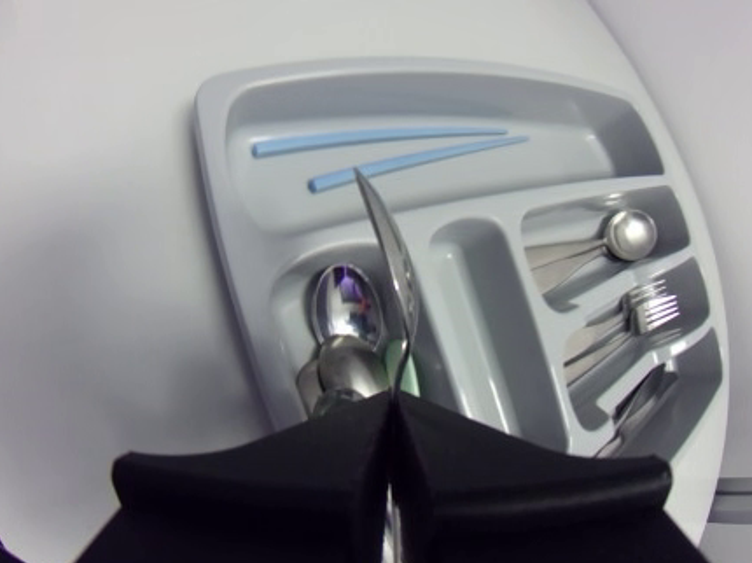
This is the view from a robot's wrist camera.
- the spoon near <347, 313> grasp width: 1.1 inches
